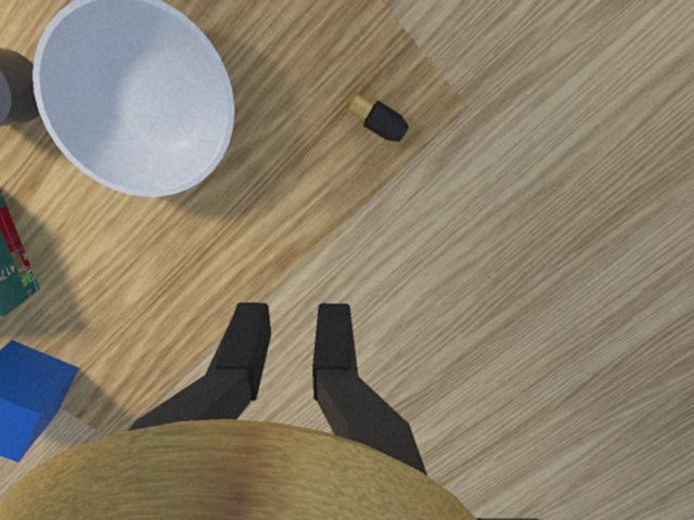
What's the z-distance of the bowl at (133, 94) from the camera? Around 25.3 cm.
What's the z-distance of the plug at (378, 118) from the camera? Around 25.1 cm.
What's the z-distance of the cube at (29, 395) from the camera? Around 29.0 cm.
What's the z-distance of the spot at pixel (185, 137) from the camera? Around 26.3 cm.
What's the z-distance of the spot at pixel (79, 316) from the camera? Around 31.2 cm.
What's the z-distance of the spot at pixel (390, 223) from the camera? Around 29.5 cm.
